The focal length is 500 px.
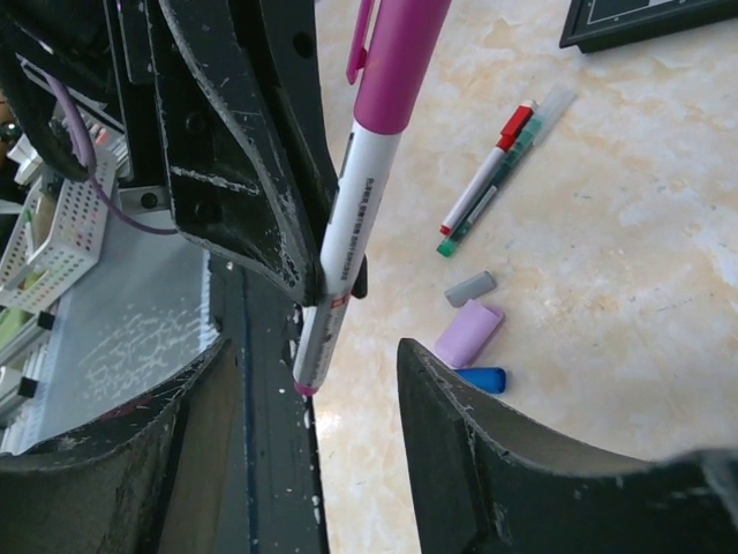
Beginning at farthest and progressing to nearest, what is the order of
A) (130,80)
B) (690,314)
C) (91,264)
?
(91,264) > (690,314) > (130,80)

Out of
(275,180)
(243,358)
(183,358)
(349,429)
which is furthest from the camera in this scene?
(183,358)

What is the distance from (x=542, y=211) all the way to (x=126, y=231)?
0.640 m

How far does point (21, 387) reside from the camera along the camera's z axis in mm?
680

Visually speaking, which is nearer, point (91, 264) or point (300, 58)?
point (300, 58)

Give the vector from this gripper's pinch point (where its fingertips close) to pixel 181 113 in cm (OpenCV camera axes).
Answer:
(-4.6, -7.5, 1.0)

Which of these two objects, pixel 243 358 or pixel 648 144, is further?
pixel 243 358

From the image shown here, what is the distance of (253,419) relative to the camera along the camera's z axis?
15.82 inches

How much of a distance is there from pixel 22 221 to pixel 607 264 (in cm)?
99.6

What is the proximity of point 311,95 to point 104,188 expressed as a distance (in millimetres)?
828

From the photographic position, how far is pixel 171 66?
15.2cm

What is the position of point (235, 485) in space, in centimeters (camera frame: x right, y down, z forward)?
(-10.4, 16.2, 37.8)

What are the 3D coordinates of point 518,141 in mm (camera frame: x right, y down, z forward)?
(103, -94, 354)

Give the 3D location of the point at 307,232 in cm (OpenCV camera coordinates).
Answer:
(-1.6, -1.1, 12.8)

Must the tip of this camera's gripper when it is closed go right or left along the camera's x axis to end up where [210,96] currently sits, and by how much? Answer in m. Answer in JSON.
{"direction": "left", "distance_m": 0.028}

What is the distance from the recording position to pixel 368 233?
0.386ft

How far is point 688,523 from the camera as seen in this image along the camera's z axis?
37 millimetres

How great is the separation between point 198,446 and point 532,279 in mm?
256

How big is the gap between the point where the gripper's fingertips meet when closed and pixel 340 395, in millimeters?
224

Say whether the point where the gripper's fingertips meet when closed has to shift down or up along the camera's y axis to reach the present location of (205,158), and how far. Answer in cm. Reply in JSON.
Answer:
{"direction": "up", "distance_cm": 6.2}

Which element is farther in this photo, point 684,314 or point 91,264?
point 91,264

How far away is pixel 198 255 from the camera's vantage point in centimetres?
56.9

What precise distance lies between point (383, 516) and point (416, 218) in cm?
21.3

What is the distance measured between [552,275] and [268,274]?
0.212 m

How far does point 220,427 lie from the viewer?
11.6 cm

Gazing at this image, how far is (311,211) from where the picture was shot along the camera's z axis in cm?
13.4

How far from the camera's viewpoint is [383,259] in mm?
396
